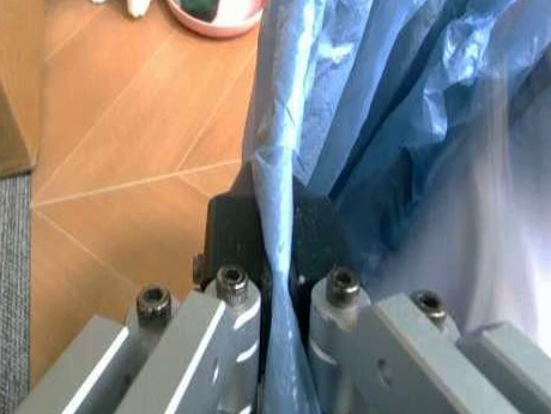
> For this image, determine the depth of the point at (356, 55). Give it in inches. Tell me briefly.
The point at (356, 55) appears at a camera distance of 6.8 inches.
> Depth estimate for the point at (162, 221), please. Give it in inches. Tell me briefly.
From the viewpoint of this photo, the point at (162, 221) is 20.2 inches away.
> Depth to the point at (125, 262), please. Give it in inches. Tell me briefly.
The estimated depth of the point at (125, 262) from the camera is 18.8 inches.
